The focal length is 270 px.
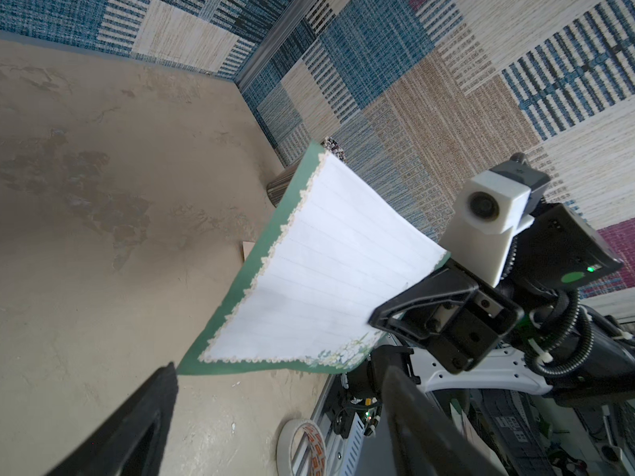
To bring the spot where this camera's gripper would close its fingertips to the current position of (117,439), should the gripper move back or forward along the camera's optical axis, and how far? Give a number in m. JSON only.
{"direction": "back", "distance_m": 0.035}

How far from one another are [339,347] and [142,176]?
388 mm

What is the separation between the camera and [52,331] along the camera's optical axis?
241 mm

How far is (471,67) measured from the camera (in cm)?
61.2

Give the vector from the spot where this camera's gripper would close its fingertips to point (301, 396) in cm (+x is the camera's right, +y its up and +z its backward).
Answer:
(-1.7, -21.2, -38.5)

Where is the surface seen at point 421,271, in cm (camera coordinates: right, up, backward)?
(7.5, -2.3, -21.3)

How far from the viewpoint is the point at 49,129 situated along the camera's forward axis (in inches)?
12.00

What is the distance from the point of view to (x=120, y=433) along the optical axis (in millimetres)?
61

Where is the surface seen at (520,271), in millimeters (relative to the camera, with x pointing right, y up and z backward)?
(181, -27, -273)

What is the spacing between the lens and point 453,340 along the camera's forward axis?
0.24 m

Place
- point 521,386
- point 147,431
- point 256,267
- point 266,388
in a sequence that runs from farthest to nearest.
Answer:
1. point 521,386
2. point 266,388
3. point 256,267
4. point 147,431

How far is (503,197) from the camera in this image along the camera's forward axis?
19.2 centimetres

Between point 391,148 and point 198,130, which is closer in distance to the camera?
point 198,130

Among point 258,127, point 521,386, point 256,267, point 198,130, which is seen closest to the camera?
point 256,267

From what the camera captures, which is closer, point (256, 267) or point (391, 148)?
point (256, 267)

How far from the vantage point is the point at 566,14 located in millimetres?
544

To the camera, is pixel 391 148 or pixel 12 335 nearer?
pixel 12 335

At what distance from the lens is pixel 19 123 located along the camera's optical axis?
0.28 meters

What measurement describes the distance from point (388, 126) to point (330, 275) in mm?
643

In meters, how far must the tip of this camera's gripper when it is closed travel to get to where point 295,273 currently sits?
0.05

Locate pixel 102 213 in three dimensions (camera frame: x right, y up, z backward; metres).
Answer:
(-0.291, 0.031, -0.322)

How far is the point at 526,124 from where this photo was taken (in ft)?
2.01

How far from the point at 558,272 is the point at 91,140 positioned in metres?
0.57

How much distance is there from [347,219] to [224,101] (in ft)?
2.19

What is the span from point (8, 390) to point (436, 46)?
33.64 inches

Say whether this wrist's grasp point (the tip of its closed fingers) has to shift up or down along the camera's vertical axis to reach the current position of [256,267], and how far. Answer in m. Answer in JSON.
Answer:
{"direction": "up", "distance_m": 0.036}

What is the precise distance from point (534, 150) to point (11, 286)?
2.868ft
